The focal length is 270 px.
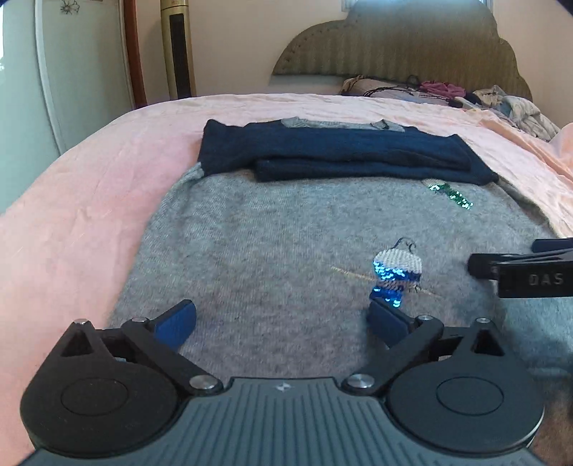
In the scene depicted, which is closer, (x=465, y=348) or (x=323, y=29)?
(x=465, y=348)

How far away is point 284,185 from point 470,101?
1.448m

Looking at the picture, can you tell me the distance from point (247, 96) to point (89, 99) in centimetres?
72.6

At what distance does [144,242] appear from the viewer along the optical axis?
17.3 cm

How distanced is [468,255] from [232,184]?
21.4 cm

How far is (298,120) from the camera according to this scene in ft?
1.295

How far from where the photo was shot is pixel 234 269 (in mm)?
165

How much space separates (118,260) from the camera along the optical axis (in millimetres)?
171

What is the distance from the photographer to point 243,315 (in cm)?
14.0

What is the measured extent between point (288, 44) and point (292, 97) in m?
0.816

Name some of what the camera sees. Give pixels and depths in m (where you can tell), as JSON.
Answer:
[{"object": "small grey sweater", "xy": [279, 244], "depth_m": 0.182}, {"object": "white cabinet", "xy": [53, 72]}, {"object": "padded headboard", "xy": [394, 47], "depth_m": 1.089}]

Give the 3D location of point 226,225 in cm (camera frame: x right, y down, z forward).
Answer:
(-4.2, -1.0, 19.9)

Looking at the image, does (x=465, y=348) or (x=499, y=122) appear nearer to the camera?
(x=465, y=348)

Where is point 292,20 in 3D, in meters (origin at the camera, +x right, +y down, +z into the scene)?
(0.049, -1.095, 1.016)

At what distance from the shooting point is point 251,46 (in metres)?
1.089

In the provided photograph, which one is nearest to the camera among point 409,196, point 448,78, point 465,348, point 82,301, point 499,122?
point 465,348

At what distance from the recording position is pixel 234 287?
0.154 metres

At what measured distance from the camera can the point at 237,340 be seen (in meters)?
0.127
